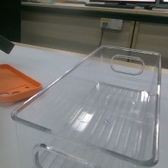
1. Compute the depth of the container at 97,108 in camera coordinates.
28.9 centimeters.
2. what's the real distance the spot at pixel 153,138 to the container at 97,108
Looks like 16.4 centimeters.
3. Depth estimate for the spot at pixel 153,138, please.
About 12.6 centimeters.
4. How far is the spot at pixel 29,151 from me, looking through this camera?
Around 13.8 centimeters.
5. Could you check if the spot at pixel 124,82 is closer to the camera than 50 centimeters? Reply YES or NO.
YES
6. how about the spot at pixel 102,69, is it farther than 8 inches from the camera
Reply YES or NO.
YES
